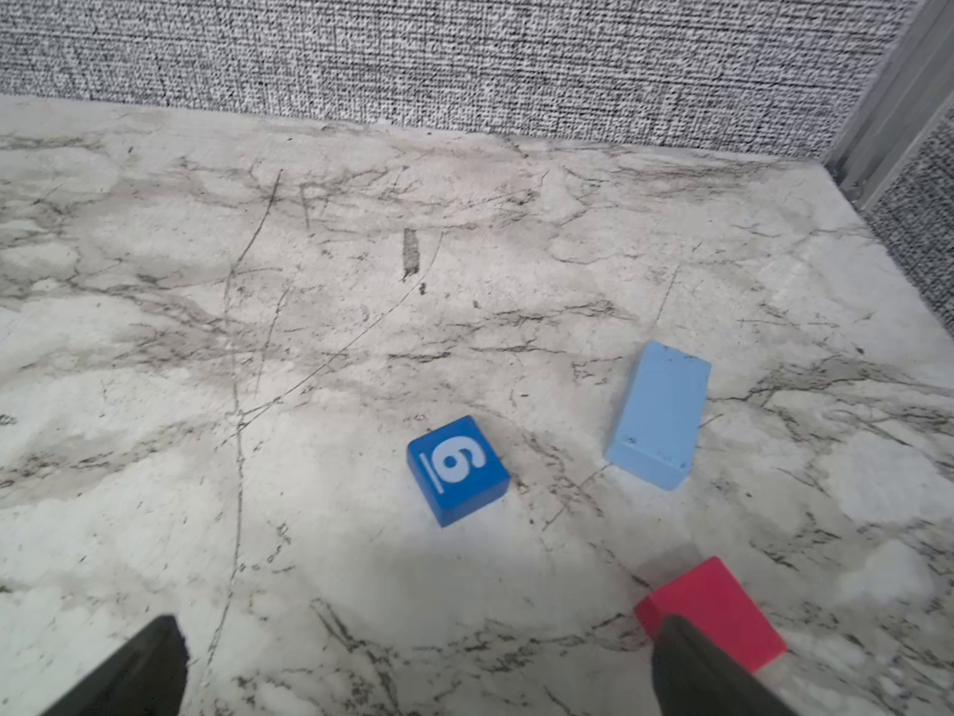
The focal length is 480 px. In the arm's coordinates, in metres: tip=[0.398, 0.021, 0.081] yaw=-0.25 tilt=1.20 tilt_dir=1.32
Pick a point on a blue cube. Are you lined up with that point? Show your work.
Blue cube: pixel (454, 463)
Spot straight below the gripper: (413, 712)
Error right in the image: about 0.015 m
Error up in the image: about 0.072 m
Image right, in the arm's axes = (cos(yaw), sin(yaw)) = (cos(-0.25), sin(-0.25)) = (0.969, -0.247)
Image up, in the arm's axes = (-sin(yaw), cos(yaw)) = (0.247, 0.969)
Move = error right * image right + error up * image up = 0.015 * (0.969, -0.247) + 0.072 * (0.247, 0.969) = (0.032, 0.066) m
Target = tip + move = (0.398, 0.021) + (0.032, 0.066) = (0.430, 0.087) m
Length of the move = sqrt(0.032^2 + 0.066^2) = 0.073 m
Lined up (within 0.02 m)? 0.073 >= 0.02, so no
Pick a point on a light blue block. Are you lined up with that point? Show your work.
Light blue block: pixel (654, 439)
Spot straight below the gripper: (413, 712)
Error right in the image: about 0.094 m
Error up in the image: about 0.083 m
Image right, in the arm's axes = (cos(yaw), sin(yaw)) = (cos(-0.25), sin(-0.25)) = (0.969, -0.247)
Image up, in the arm's axes = (-sin(yaw), cos(yaw)) = (0.247, 0.969)
Move = error right * image right + error up * image up = 0.094 * (0.969, -0.247) + 0.083 * (0.247, 0.969) = (0.112, 0.057) m
Target = tip + move = (0.398, 0.021) + (0.112, 0.057) = (0.510, 0.078) m
Length of the move = sqrt(0.112^2 + 0.057^2) = 0.126 m
Lined up (within 0.02 m)? 0.126 >= 0.02, so no
